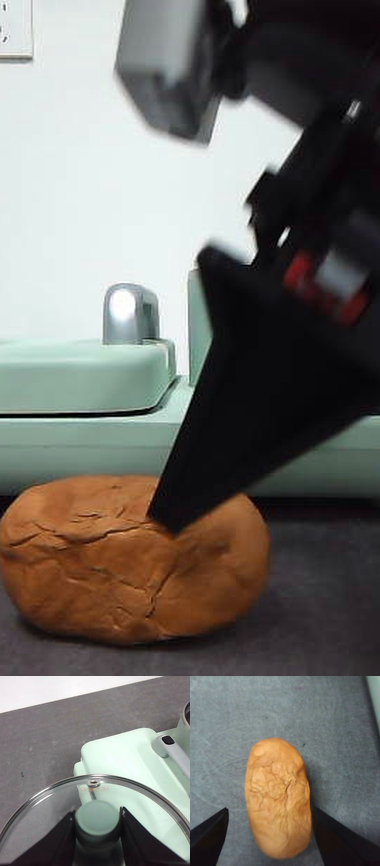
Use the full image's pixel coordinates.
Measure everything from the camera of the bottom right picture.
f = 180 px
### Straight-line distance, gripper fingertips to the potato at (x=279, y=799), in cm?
1.1

